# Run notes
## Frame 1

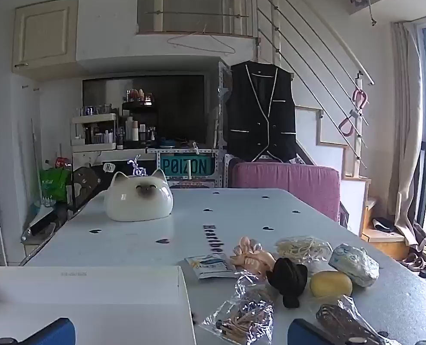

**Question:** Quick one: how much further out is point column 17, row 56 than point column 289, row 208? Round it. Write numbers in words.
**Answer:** Eighty-nine centimetres.

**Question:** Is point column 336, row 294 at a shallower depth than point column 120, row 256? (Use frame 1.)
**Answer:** Yes.

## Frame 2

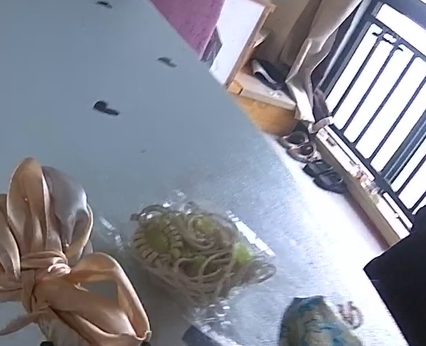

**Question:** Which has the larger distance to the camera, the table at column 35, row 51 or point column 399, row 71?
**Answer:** Point column 399, row 71.

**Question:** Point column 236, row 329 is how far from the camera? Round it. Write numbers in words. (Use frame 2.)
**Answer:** Twenty-nine centimetres.

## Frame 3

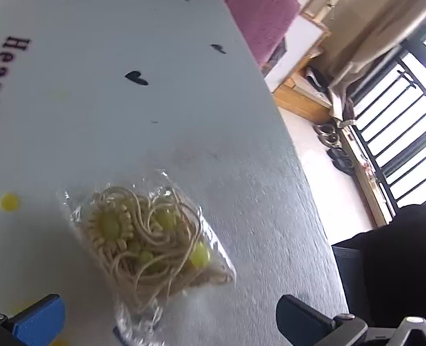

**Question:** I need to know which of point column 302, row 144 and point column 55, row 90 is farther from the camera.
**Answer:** Point column 302, row 144.

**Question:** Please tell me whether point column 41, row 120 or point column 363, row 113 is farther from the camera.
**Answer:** Point column 363, row 113.

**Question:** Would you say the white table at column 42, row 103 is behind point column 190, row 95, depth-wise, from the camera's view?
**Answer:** No.

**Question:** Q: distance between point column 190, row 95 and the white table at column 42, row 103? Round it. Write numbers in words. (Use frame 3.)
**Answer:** Seventeen centimetres.

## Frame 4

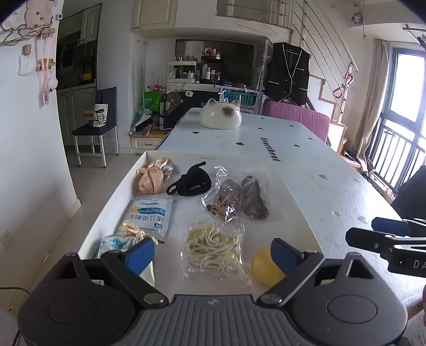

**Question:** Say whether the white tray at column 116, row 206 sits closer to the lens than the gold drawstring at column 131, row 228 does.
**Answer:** No.

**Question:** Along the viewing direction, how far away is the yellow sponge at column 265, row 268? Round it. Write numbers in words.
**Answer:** Twenty-one centimetres.

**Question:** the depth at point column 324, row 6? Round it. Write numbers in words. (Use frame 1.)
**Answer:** Two hundred sixty-three centimetres.

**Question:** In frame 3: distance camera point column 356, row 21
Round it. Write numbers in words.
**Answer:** Two hundred twenty-six centimetres.

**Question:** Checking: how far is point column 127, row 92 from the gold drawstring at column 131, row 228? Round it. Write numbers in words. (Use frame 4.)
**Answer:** Two hundred sixteen centimetres.

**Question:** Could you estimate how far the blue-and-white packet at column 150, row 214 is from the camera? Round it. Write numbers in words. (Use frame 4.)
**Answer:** Twenty-nine centimetres.

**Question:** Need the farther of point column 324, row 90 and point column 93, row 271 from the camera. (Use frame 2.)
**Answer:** Point column 324, row 90.

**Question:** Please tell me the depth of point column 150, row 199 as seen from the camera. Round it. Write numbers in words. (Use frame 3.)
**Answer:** Nineteen centimetres.

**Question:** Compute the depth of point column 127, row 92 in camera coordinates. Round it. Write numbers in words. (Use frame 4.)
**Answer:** One hundred eighty-four centimetres.

